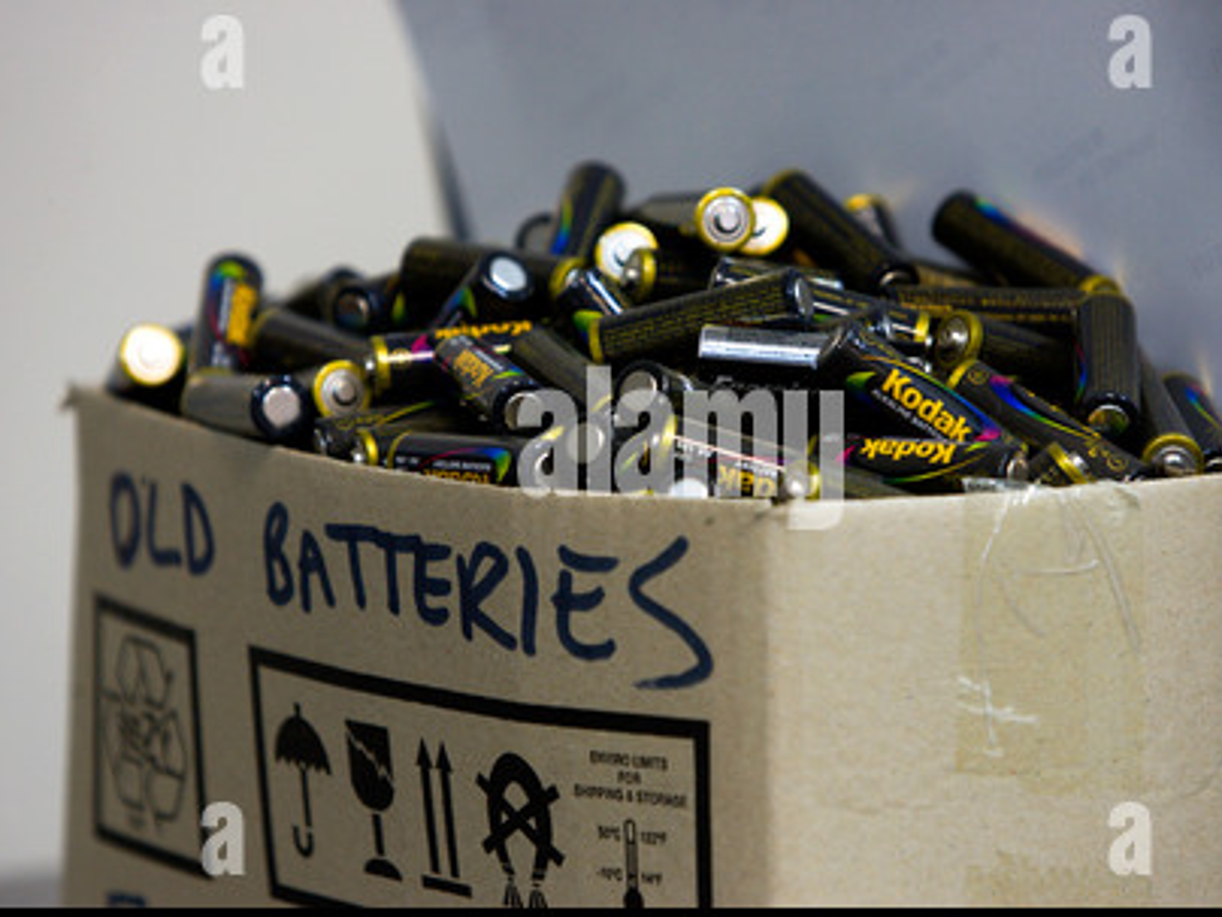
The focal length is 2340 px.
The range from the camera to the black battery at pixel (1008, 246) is 572 mm.
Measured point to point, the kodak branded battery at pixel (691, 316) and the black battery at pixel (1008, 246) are 93 mm apart.
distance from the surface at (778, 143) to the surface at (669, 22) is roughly 50 mm
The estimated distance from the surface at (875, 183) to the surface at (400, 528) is 192 mm.
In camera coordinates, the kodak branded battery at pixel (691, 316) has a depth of 525 mm.
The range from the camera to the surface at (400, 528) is 483 mm.
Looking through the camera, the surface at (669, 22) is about 649 mm away.
